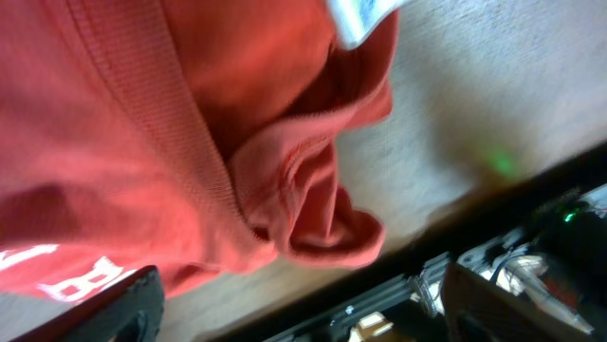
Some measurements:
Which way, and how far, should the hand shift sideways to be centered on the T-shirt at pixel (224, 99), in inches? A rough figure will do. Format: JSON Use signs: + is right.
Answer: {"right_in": -1}
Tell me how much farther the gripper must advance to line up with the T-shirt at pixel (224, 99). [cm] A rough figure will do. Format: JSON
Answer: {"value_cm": 4}
